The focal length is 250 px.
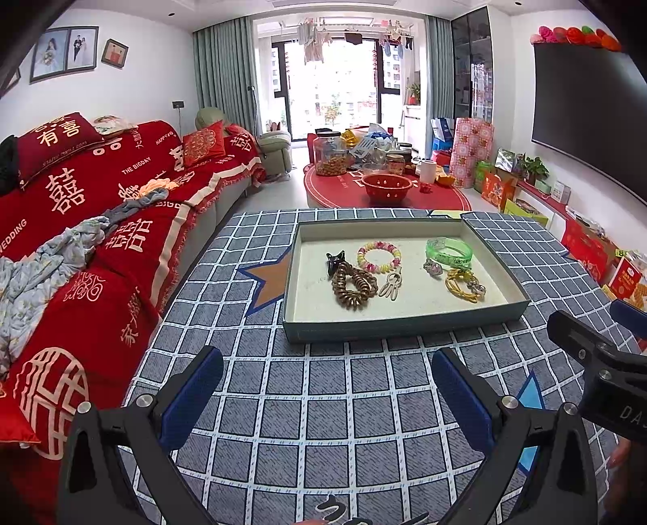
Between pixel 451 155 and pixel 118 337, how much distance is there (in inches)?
115.21

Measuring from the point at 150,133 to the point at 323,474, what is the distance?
2.231 meters

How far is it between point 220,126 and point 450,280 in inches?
87.69

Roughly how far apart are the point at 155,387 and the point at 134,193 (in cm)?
149.2

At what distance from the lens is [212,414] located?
0.614ft

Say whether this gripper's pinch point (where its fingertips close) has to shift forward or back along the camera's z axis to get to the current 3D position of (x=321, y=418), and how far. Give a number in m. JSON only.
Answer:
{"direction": "forward", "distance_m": 0.056}

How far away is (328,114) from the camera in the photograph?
12.677 ft

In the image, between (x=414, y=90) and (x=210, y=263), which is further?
(x=414, y=90)

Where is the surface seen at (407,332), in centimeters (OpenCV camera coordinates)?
(8.3, 5.8, 24.3)

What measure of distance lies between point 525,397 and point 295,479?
8.91 inches

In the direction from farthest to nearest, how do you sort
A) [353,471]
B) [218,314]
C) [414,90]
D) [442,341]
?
1. [414,90]
2. [218,314]
3. [442,341]
4. [353,471]

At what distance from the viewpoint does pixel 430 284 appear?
0.306m

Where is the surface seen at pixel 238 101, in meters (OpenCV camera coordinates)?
(-1.136, -2.263, 2.491)

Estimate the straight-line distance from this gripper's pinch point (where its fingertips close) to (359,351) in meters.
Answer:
0.121

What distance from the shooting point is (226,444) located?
0.165 metres

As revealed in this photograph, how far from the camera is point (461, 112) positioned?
2.326 m

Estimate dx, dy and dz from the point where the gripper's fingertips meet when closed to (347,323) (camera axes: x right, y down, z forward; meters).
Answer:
(0.020, 0.009, 0.098)

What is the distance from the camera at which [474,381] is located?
0.248 ft

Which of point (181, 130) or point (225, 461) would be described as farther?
point (181, 130)

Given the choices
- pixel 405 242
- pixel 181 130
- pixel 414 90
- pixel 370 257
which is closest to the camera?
pixel 370 257

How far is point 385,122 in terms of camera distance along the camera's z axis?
3980 mm

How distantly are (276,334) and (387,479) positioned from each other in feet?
0.601

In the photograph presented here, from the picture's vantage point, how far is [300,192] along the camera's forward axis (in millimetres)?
2177

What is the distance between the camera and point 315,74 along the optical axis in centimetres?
328.9

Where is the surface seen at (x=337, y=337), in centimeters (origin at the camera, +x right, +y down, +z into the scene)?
(1.1, 6.0, 24.3)

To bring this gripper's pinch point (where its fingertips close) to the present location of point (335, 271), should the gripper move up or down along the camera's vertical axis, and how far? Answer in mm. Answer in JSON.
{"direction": "up", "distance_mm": 42}

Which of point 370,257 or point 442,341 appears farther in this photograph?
point 370,257
